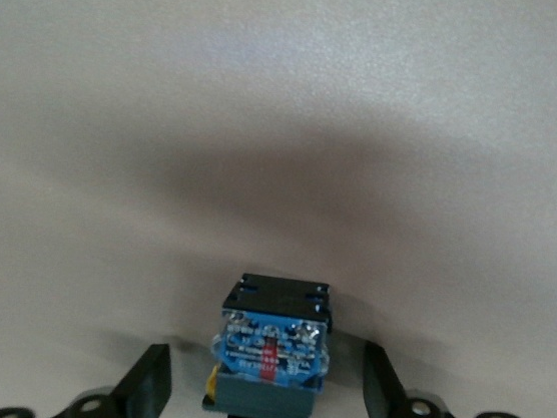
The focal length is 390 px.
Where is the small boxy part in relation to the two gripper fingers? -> Between the two fingers
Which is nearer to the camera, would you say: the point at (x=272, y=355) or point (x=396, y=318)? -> the point at (x=272, y=355)
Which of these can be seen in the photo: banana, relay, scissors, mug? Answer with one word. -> Relay
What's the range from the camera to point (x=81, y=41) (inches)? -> 5.2 in
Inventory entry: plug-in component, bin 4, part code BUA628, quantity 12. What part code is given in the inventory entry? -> The part code is BUA628.
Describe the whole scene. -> A small boxy electrical part with a black top and a clear blue side sits on a plain, pale surface. Black gripper fingers reach in from the bottom edge on either side of it. A soft, dark shadow or reflection spreads across the surface beyond the part.
